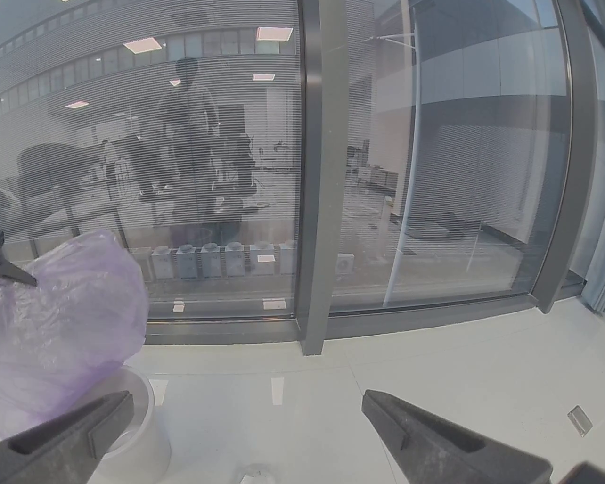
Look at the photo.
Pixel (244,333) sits 31.6 in from the camera.
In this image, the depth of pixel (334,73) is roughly 19.9 in.
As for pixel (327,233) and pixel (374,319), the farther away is pixel (374,319).
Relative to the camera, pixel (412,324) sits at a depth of 36.8 in.
